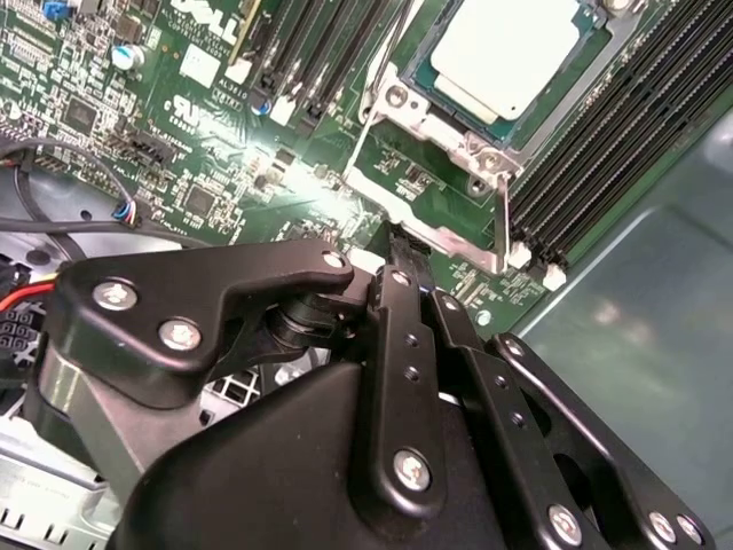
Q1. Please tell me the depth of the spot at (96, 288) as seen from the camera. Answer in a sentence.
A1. Relative to the camera, the spot at (96, 288) sits at a depth of 0.071 m.

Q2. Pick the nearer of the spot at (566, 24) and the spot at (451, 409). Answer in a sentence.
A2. Between the spot at (566, 24) and the spot at (451, 409), the lens is nearest to the spot at (451, 409).

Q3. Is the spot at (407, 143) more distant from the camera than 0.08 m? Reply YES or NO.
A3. YES.

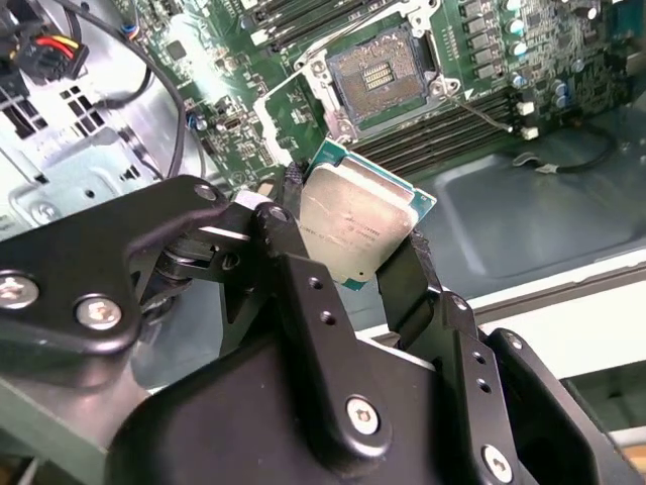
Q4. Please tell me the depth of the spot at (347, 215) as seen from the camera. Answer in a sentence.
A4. Relative to the camera, the spot at (347, 215) sits at a depth of 0.146 m.

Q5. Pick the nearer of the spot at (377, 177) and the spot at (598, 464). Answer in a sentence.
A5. Between the spot at (377, 177) and the spot at (598, 464), the lens is nearest to the spot at (598, 464).

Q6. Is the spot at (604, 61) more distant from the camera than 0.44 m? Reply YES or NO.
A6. NO.

